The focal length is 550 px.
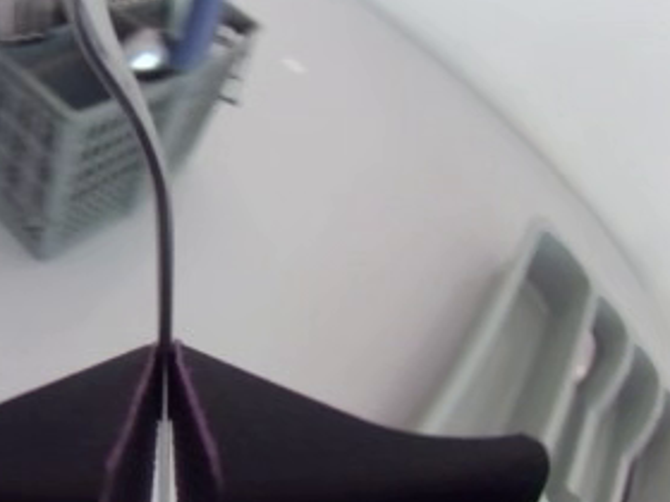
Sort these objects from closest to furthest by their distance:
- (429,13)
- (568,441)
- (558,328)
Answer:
(568,441) → (558,328) → (429,13)

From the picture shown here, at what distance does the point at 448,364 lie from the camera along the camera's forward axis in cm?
39.6

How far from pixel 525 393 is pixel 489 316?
3.61 inches

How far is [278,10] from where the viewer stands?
0.569m

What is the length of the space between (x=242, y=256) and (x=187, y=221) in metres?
0.042

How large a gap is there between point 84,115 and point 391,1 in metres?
0.621

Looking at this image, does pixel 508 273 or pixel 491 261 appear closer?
pixel 508 273

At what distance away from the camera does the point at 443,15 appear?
686 mm

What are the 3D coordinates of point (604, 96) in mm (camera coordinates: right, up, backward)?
(372, 188, -644)

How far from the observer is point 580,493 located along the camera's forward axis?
0.394m

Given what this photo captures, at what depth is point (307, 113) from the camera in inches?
18.74

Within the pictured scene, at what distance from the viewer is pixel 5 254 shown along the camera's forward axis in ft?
0.844

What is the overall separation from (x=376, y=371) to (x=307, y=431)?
295mm

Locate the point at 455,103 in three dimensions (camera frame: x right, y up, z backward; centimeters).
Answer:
(15.8, 17.7, -65.8)

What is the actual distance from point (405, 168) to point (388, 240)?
0.102 meters

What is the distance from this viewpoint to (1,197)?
0.244 m

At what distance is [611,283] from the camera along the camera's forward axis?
2.082 ft

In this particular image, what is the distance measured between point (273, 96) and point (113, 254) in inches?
9.09

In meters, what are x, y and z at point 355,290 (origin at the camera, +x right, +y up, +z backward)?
(0.015, -0.028, -0.385)

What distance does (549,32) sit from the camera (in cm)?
63.6

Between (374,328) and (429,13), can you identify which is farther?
(429,13)

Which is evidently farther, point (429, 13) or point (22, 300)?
point (429, 13)

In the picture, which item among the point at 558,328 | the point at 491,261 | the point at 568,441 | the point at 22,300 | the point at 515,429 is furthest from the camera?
the point at 491,261
